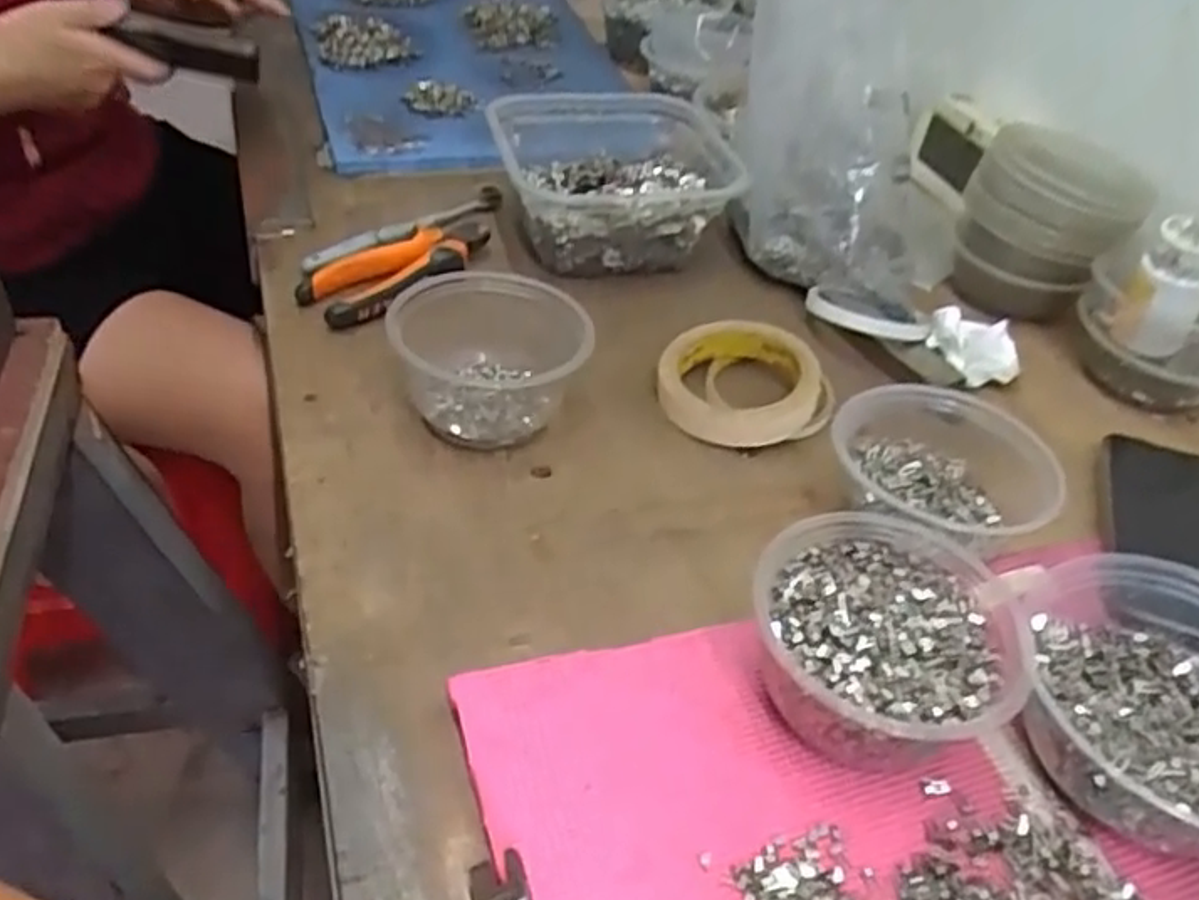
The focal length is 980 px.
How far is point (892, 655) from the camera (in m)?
0.406
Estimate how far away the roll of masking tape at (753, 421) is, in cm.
62.4
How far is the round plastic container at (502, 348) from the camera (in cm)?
58.1
